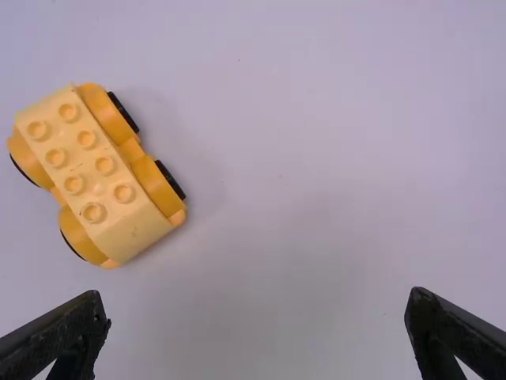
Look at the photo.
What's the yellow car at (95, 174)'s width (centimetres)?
Approx. 5.1 centimetres.
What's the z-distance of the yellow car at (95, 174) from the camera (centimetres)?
Approx. 14.3 centimetres.
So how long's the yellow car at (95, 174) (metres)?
Approx. 0.089 metres.
